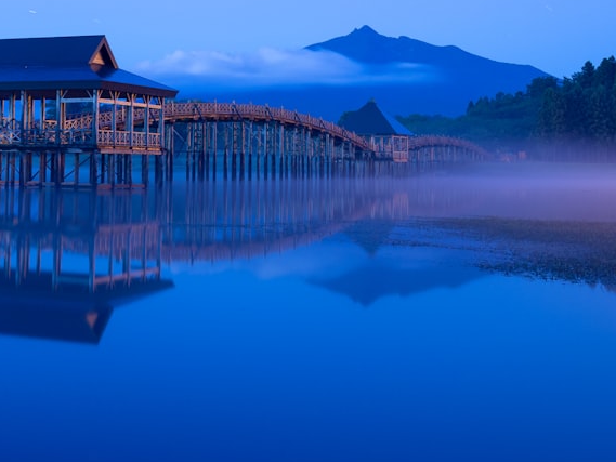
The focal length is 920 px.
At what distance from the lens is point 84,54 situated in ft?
135

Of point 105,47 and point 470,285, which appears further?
point 105,47

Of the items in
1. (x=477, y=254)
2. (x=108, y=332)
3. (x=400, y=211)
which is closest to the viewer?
(x=108, y=332)

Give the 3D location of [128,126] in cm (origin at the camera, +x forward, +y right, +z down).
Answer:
(4255, -840, -492)

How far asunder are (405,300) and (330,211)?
1795cm

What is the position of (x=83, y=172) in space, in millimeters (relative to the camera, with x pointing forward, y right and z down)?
(76233, -18847, -4925)

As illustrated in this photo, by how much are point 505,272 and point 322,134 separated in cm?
5112

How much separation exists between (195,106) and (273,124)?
8987 mm

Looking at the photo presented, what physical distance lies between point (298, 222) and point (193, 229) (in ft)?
13.1

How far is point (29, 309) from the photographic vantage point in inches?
417

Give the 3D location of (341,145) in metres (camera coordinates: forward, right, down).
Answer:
(69.16, 2.46, -6.38)

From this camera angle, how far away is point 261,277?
558 inches

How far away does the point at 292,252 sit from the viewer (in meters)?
17.7

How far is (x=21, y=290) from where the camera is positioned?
11973mm

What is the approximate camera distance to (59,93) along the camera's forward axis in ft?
128

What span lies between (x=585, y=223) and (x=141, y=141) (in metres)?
22.0

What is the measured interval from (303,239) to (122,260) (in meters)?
5.59

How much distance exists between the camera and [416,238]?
69.4 ft

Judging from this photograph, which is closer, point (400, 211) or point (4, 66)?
point (400, 211)

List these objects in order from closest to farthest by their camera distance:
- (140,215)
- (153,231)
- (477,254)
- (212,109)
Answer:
1. (477,254)
2. (153,231)
3. (140,215)
4. (212,109)

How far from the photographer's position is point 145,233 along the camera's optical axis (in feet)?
68.1

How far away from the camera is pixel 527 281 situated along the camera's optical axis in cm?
1414

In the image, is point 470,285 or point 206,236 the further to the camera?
point 206,236
